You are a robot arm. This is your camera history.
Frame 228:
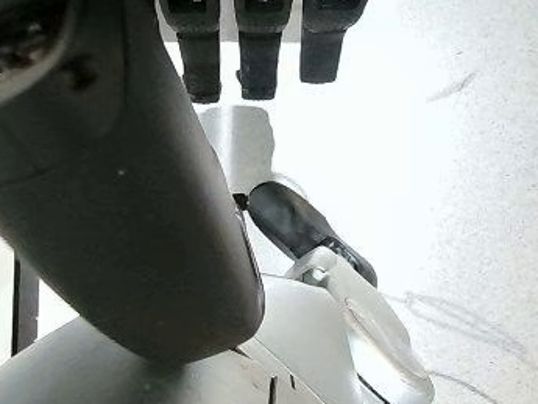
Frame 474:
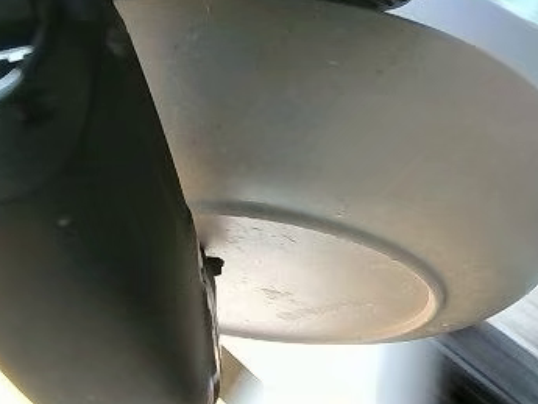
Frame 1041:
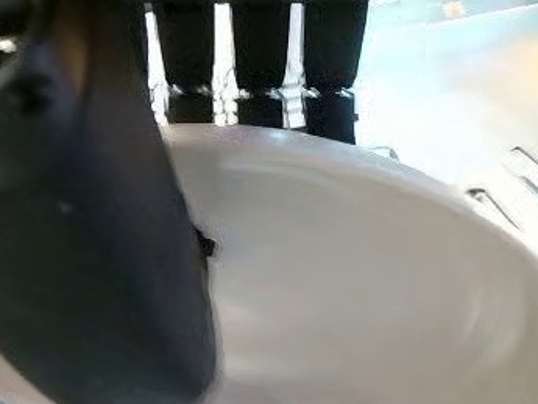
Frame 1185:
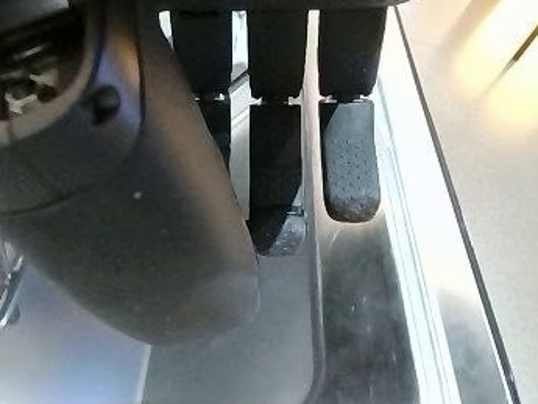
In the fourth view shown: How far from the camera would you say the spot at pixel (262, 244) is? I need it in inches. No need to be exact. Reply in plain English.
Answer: 5 inches or so.
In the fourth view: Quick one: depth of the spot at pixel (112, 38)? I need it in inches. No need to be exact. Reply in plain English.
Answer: About 2 inches from the camera.
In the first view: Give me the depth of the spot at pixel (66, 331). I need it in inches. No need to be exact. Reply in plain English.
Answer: Estimated at 4 inches.
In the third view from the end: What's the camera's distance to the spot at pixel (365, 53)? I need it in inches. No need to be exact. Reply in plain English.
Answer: About 3 inches.
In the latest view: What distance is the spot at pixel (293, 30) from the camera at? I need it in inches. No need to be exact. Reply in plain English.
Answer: Estimated at 5 inches.
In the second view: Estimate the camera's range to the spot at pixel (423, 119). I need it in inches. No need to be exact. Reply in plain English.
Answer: Maybe 4 inches.
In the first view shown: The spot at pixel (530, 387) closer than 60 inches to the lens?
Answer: yes
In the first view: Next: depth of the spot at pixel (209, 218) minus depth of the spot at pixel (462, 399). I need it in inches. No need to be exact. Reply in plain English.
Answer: I'd say -24 inches.
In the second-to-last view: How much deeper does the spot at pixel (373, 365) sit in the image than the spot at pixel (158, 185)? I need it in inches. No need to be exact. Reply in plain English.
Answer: 4 inches more distance.
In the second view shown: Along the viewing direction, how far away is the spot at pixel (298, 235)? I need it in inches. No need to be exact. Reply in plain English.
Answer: About 4 inches from the camera.
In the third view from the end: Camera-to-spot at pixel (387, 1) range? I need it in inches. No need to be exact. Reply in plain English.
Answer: The depth is 3 inches.
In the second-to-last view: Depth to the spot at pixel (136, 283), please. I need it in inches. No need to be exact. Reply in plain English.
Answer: Approximately 3 inches.
